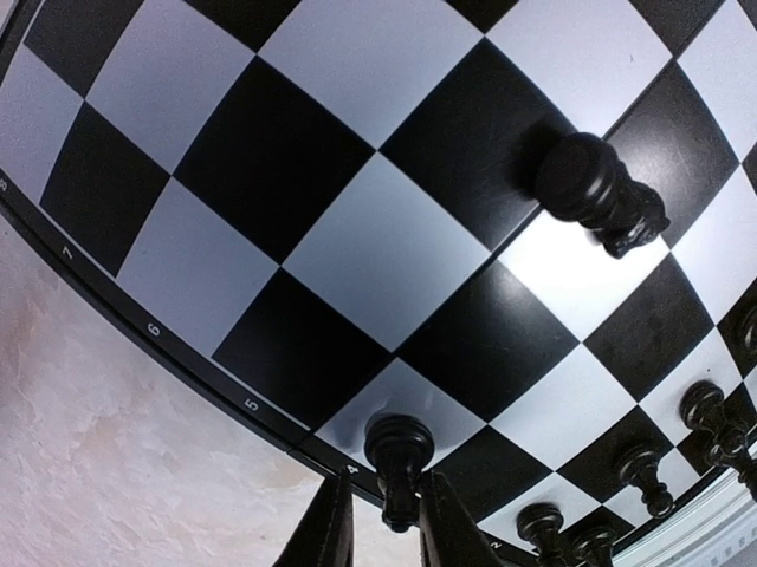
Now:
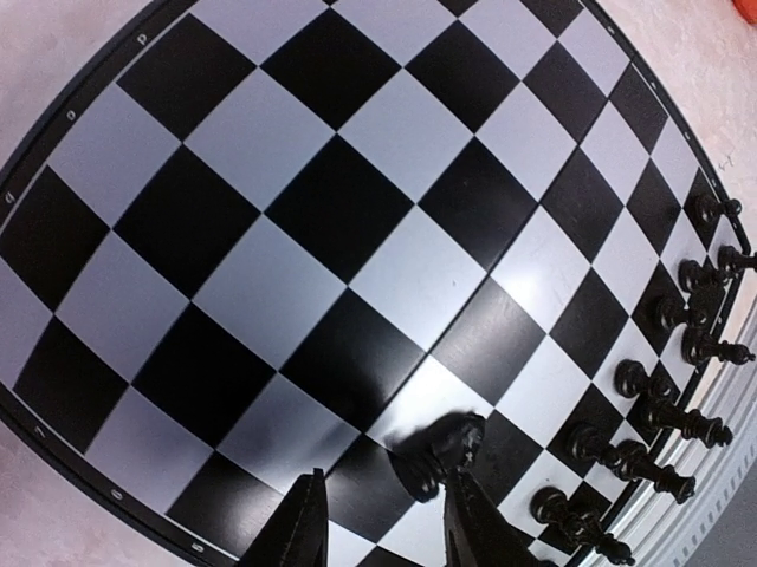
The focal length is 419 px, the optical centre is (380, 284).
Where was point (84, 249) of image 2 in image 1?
[122, 15]
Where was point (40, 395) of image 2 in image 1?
[68, 205]
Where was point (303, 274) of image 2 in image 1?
[419, 15]
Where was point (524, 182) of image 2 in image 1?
out of view
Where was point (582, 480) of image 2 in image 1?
[741, 380]
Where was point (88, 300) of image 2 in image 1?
[124, 74]
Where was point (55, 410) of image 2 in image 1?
[83, 223]
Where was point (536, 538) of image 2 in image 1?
[675, 446]
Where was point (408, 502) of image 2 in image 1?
[540, 370]
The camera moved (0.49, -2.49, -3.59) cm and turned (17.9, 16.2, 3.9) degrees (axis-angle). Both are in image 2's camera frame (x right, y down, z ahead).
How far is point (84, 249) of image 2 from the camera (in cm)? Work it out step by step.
Same point in image 1: (122, 15)
Lens distortion: too large to triangulate
Depth ≈ 9.8 cm
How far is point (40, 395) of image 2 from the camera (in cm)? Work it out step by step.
Same point in image 1: (68, 205)
Lens distortion: too large to triangulate
Depth ≈ 9.6 cm
